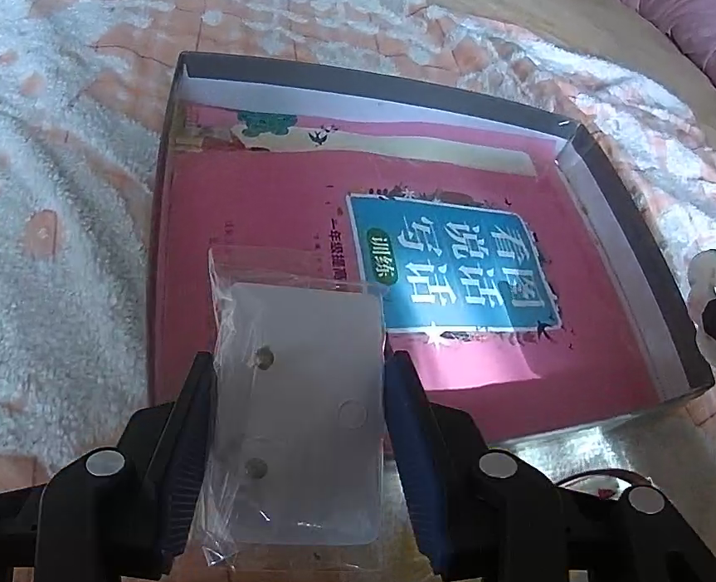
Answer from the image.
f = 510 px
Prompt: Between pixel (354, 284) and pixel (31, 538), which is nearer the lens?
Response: pixel (31, 538)

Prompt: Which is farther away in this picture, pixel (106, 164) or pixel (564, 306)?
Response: pixel (564, 306)

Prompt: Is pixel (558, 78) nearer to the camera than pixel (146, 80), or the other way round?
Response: pixel (146, 80)

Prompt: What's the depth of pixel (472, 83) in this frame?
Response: 40.9 centimetres

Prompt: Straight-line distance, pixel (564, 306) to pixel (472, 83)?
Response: 22.0 centimetres

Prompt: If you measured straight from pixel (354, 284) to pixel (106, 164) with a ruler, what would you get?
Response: 14.5 centimetres

